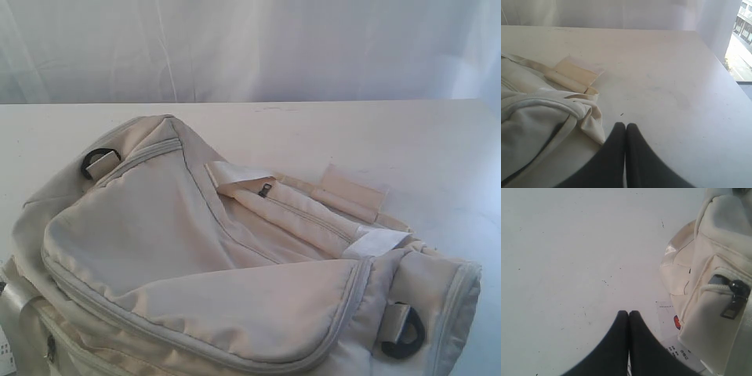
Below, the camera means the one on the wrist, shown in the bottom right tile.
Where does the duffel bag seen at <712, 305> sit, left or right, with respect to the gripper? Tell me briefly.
Measured against the claw, the duffel bag seen at <712, 305> lies right.
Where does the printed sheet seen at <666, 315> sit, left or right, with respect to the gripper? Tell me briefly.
Measured against the claw, the printed sheet seen at <666, 315> lies right.
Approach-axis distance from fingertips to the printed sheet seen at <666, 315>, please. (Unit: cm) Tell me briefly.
The axial distance from the jaws to the printed sheet seen at <666, 315> is 13.4 cm.
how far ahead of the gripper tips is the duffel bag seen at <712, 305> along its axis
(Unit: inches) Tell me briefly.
The approach-axis offset between the TCP and the duffel bag seen at <712, 305> is 1.2 in.
